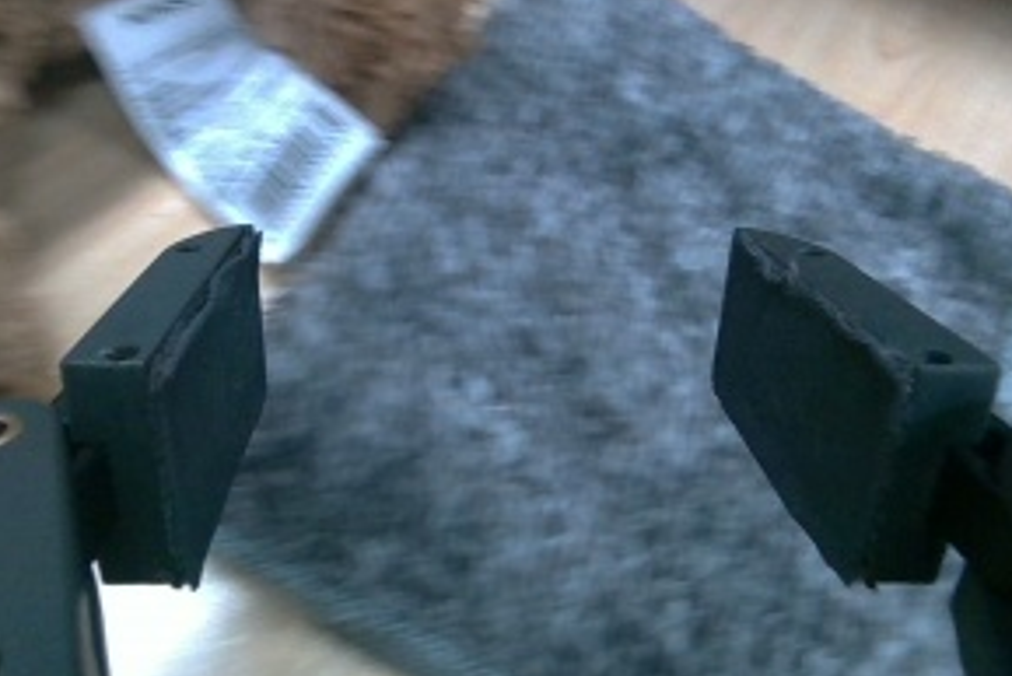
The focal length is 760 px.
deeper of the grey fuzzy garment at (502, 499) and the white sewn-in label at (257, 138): white sewn-in label
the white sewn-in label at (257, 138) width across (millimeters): 37
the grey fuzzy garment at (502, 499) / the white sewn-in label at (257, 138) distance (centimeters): 9.5
